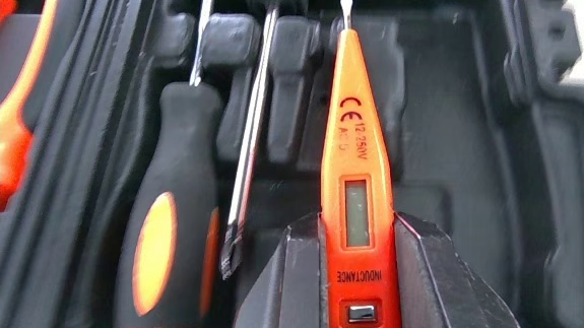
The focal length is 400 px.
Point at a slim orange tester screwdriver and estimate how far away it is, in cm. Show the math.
Location: (355, 213)
Opposite edges: (322, 211), (391, 208)
Apparent size = sqrt((391 - 322)^2 + (211 - 208)^2) = 69 px
True size: about 1.6 cm
Distance from the camera = focal length * true size / apparent size = 400 * 1.6 / 69 = 9.3 cm
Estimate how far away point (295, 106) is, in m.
0.12
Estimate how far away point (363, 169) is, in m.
0.10
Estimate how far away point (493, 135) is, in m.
0.13
